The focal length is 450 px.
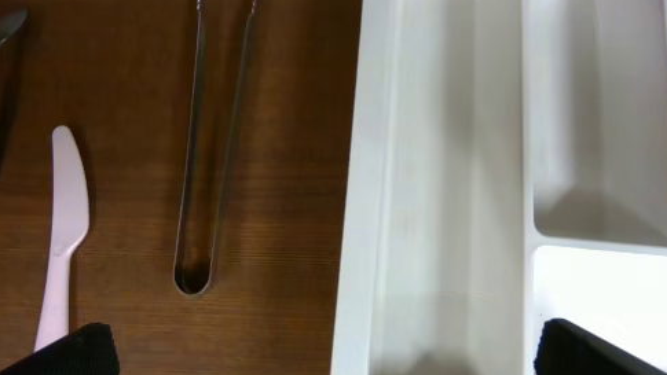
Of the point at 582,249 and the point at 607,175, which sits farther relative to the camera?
the point at 607,175

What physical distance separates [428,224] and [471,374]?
0.288 ft

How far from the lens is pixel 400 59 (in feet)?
0.978

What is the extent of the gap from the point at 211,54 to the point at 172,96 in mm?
39

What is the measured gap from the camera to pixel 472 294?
26.2cm

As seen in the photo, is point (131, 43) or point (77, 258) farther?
point (131, 43)

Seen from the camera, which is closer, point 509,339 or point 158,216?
point 509,339

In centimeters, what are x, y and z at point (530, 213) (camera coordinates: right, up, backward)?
(10.1, -1.3, -23.0)

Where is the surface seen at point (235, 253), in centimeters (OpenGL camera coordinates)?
(-5.8, -4.0, -26.7)

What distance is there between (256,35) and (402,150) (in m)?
0.125

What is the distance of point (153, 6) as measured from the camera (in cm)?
30.5

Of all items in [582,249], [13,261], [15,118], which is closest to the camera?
[582,249]

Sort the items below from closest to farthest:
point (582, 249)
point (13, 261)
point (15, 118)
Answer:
point (582, 249) < point (13, 261) < point (15, 118)

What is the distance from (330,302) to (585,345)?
191mm

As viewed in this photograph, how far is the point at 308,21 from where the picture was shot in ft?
0.998

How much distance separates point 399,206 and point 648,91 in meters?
0.160

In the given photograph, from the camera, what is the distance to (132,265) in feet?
0.866

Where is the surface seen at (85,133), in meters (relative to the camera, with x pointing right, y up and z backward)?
(-0.158, 0.034, -0.282)

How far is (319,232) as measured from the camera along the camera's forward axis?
0.271 m

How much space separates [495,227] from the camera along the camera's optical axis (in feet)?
0.848

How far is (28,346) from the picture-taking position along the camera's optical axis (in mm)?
252

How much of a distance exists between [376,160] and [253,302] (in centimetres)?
11.1

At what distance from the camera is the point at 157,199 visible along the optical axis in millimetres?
273
